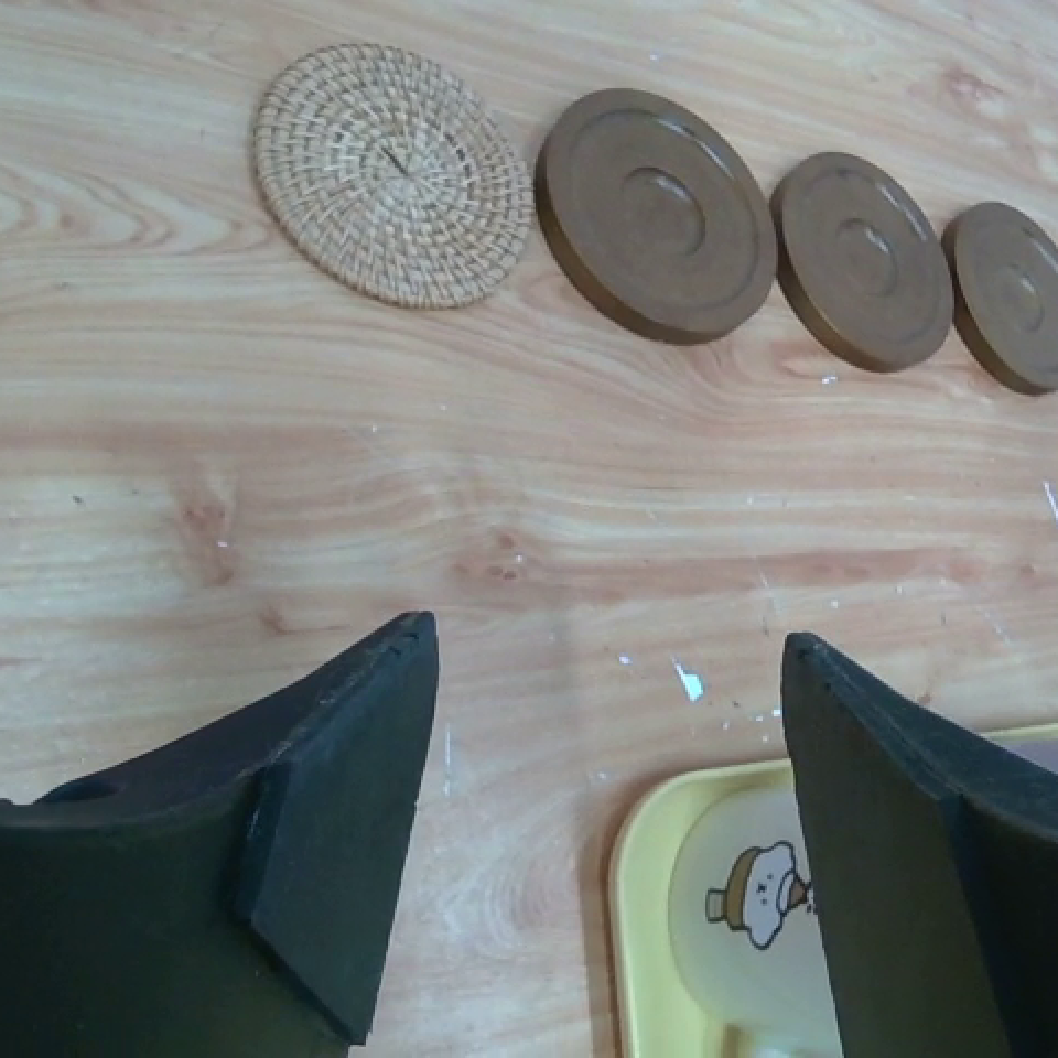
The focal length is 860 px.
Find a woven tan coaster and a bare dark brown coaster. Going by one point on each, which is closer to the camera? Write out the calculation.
Woven tan coaster: at (389, 170), depth ≈ 29.4 cm
Bare dark brown coaster: at (1021, 318), depth ≈ 46.0 cm
Depths: 29.4 < 46.0
Closer to the camera: woven tan coaster
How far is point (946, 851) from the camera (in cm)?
7.5
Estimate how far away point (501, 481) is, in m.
0.293
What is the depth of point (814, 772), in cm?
12.2
